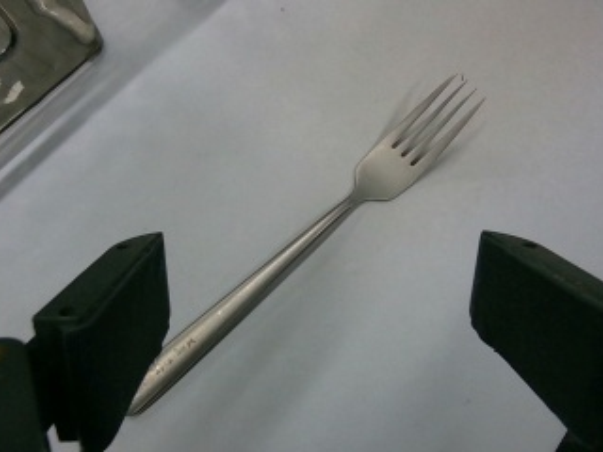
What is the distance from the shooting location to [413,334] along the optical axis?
0.17 meters

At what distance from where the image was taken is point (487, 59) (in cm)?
20.8

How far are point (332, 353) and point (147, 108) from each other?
0.14 metres

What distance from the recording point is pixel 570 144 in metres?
0.20

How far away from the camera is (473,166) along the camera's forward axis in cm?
18.9

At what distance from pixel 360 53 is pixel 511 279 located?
0.507ft

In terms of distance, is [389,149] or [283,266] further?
[389,149]

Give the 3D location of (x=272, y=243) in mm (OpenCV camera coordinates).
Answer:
(-13, 8, 174)

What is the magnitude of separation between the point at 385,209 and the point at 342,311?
1.91 inches

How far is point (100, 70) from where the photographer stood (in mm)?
195

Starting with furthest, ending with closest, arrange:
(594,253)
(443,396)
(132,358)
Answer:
1. (594,253)
2. (443,396)
3. (132,358)

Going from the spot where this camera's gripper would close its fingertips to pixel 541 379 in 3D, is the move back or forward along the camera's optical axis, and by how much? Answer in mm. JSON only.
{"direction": "back", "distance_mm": 32}

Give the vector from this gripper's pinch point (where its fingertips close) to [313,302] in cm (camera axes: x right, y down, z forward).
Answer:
(-0.2, 2.5, 5.4)

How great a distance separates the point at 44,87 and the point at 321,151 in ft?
0.43

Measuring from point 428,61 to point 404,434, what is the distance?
171 mm

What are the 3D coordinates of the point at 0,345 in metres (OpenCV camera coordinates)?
(-0.047, 0.019, 0.062)

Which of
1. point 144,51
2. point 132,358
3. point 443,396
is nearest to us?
point 132,358

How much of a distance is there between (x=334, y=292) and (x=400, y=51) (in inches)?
5.00

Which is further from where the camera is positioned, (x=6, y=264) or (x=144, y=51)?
(x=144, y=51)

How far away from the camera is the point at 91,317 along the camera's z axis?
0.06m

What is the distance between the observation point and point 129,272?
78mm

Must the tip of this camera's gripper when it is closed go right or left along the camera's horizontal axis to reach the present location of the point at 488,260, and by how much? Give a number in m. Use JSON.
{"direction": "right", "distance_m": 0.036}

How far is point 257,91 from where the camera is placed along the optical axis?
196 mm

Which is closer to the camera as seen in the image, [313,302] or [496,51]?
[313,302]

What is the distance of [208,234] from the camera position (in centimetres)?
17.3

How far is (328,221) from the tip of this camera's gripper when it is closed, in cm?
6.6

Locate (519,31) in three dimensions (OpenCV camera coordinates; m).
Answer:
(0.113, -0.101, 0.214)
